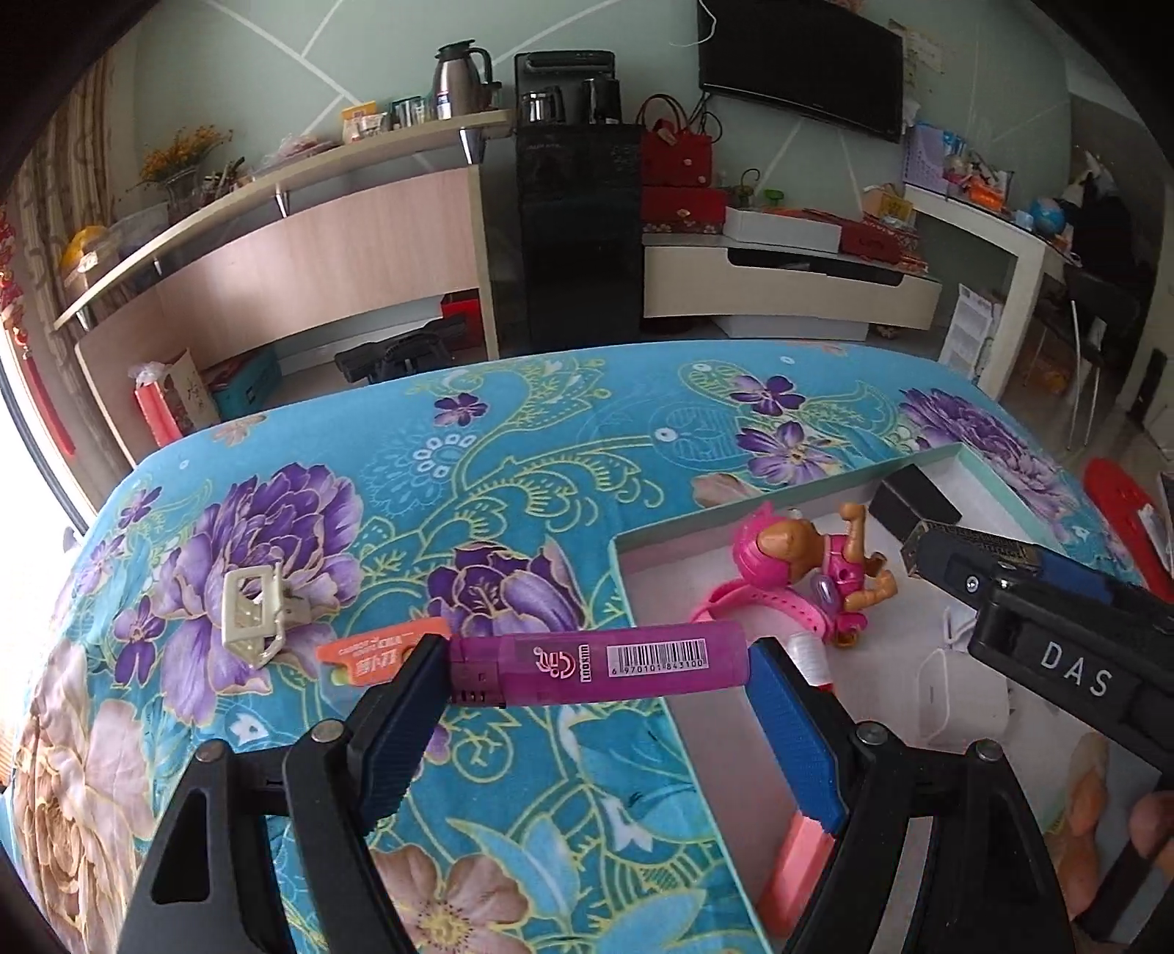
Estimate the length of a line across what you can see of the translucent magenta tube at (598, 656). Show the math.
Physical span ~ 1.8 cm
Opposite edges: (597, 630), (601, 701)
Span in pixels = sqrt((601 - 597)**2 + (701 - 630)**2) = 71 px
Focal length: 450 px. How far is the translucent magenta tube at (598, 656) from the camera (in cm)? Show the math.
Depth = focal length * physical span / span in pixels = 450 * 1.8 / 71 = 11.4 cm
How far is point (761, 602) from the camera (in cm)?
21.0
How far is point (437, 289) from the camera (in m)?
1.20
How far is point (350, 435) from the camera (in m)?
0.32
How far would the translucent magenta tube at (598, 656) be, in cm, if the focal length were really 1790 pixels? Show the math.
Depth = focal length * physical span / span in pixels = 1790 * 1.8 / 71 = 45.4 cm
